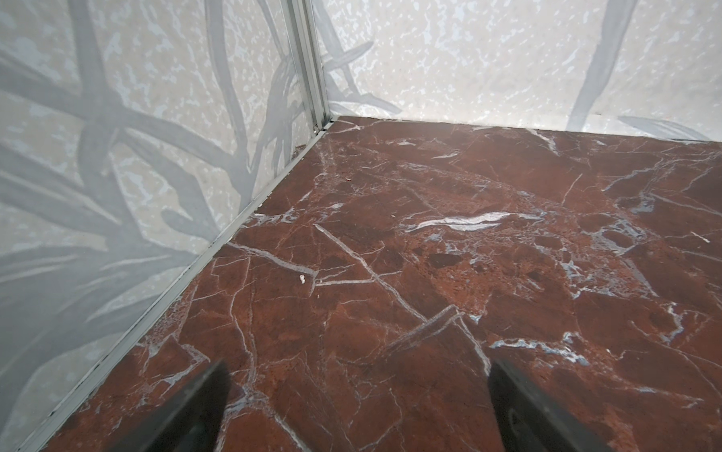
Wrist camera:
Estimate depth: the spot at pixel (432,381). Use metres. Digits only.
0.169
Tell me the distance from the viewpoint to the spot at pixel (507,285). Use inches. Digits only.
8.2
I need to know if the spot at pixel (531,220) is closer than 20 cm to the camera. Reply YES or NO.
NO
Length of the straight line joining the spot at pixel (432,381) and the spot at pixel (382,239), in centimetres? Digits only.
11.9
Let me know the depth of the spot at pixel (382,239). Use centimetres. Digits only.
25.4
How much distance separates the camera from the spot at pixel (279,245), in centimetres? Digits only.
26.2
